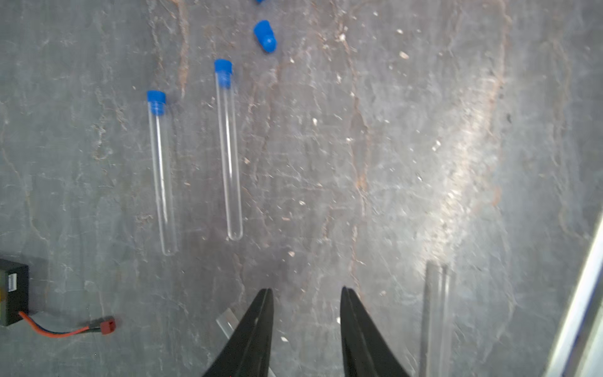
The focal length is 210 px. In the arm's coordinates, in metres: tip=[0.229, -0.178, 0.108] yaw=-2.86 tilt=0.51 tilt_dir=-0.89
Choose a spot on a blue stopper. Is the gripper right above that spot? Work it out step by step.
Blue stopper: pixel (262, 29)
Spot straight below the gripper: (328, 242)
Gap right in the image ~ -0.057 m
Gap up in the image ~ 0.179 m
Image right, in the arm's axes = (cos(yaw), sin(yaw)) = (cos(-2.86), sin(-2.86)) = (-0.961, -0.278)
Image up, in the arm's axes = (-sin(yaw), cos(yaw)) = (0.278, -0.961)
Move = gap right * image right + gap up * image up = -0.057 * (-0.961, -0.278) + 0.179 * (0.278, -0.961) = (0.105, -0.156) m
Target = tip + move = (0.229, -0.178) + (0.105, -0.156) = (0.334, -0.334) m
Length of the move = sqrt(0.105**2 + (-0.156)**2) = 0.188 m
Lined up (within 0.02 m)? 0.188 >= 0.02, so no
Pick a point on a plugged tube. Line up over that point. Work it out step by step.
Plugged tube: pixel (225, 92)
Spot straight below the gripper: (328, 242)
Gap right in the image ~ -0.102 m
Gap up in the image ~ 0.136 m
Image right, in the arm's axes = (cos(yaw), sin(yaw)) = (cos(-2.86), sin(-2.86)) = (-0.961, -0.278)
Image up, in the arm's axes = (-sin(yaw), cos(yaw)) = (0.278, -0.961)
Move = gap right * image right + gap up * image up = -0.102 * (-0.961, -0.278) + 0.136 * (0.278, -0.961) = (0.136, -0.102) m
Target = tip + move = (0.229, -0.178) + (0.136, -0.102) = (0.365, -0.280) m
Length of the move = sqrt(0.136**2 + (-0.102)**2) = 0.170 m
Already lined up (within 0.02 m)? 0.170 >= 0.02, so no
